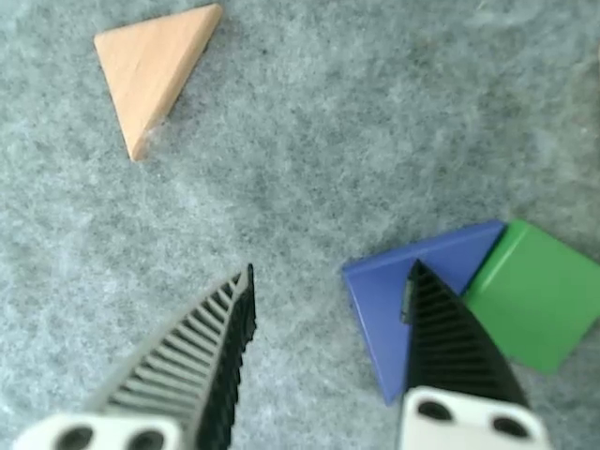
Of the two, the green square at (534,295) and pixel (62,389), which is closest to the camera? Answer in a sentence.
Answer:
Looking at the green square at (534,295) and pixel (62,389), what sits nearer the lens is the green square at (534,295).
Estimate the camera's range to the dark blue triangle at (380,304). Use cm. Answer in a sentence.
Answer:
From the lens, the dark blue triangle at (380,304) is about 12.8cm away.
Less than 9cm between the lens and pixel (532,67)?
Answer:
No.
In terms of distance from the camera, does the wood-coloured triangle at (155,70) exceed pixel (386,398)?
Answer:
No.
